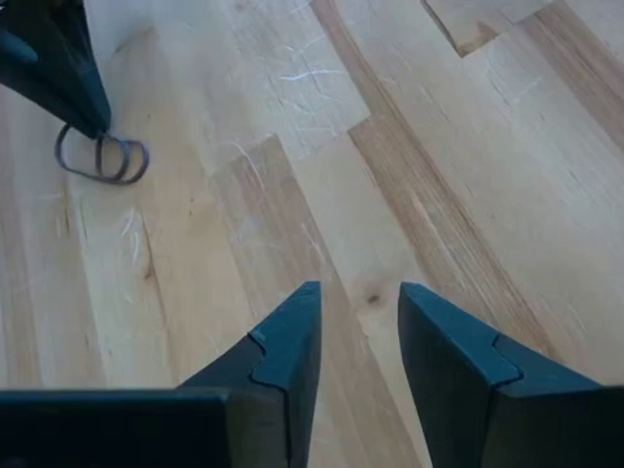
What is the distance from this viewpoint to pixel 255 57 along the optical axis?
0.736ft

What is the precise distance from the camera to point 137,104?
25.5 centimetres

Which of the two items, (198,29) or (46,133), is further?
(46,133)

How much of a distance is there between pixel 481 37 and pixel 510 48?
0.013m

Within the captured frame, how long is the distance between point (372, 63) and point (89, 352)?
0.203 metres

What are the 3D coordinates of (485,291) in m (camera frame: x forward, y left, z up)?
(0.152, -0.063, -0.021)

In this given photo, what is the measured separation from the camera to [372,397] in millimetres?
160

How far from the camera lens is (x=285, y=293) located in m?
0.185

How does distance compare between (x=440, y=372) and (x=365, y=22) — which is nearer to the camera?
(x=440, y=372)

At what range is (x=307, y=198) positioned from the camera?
191 mm

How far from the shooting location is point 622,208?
0.457ft

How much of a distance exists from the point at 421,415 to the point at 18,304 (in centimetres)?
25.8

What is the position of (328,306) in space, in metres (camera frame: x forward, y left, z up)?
(0.175, -0.007, -0.030)

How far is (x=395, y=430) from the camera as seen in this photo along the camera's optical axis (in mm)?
153

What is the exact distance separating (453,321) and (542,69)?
0.130 m

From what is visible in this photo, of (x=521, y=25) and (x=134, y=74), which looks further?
(x=134, y=74)

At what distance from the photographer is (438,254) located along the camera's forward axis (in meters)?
0.162
